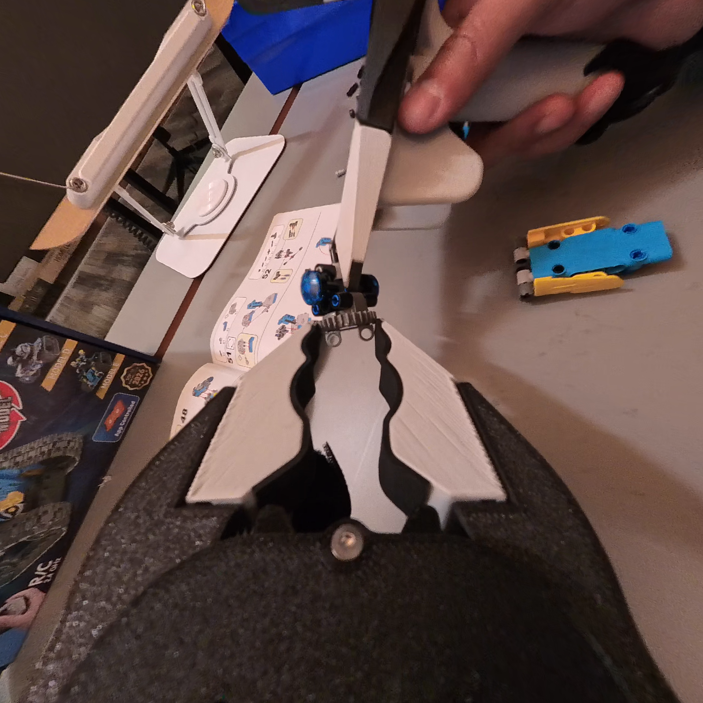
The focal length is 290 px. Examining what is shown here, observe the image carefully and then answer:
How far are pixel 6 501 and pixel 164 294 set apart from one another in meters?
0.260

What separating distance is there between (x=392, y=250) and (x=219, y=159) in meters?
0.389

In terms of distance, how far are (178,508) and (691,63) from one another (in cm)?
33.9

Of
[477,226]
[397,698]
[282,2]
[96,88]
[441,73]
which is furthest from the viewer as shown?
[96,88]

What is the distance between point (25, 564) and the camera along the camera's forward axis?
11.00 inches

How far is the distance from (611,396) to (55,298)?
13.433 feet

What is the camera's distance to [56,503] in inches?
11.41

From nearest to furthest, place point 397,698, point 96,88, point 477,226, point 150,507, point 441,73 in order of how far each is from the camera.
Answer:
point 397,698
point 150,507
point 441,73
point 477,226
point 96,88

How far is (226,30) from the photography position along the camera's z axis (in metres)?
0.382

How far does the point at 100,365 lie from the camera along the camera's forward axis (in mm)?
295

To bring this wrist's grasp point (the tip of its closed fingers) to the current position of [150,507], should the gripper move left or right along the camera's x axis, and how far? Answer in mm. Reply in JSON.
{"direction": "left", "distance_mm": 41}

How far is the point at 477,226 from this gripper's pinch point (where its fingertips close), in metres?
0.131

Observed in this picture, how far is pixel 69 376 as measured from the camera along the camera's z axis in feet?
0.907

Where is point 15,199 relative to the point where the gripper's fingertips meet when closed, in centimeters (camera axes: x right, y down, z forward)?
(-27.6, -11.0, 8.9)

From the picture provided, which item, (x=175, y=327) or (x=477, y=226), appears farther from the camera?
(x=175, y=327)

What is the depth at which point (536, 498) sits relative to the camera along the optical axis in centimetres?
6.3

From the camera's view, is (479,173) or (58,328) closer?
(479,173)

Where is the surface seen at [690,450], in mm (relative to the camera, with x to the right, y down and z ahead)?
(144, 42, 125)

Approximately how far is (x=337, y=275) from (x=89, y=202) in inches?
10.77

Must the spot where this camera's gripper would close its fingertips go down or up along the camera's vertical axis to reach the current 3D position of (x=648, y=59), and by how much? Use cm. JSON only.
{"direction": "up", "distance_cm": 11.0}

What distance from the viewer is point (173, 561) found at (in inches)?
2.07

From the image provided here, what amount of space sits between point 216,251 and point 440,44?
1.065 feet

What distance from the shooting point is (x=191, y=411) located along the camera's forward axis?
0.259m

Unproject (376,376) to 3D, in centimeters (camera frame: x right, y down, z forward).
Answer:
(1.7, 1.7, 20.9)

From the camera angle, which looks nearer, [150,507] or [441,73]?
[150,507]

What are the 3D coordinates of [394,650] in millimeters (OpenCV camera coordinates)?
(6, 41, 40)

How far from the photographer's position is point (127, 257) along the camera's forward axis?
2.404m
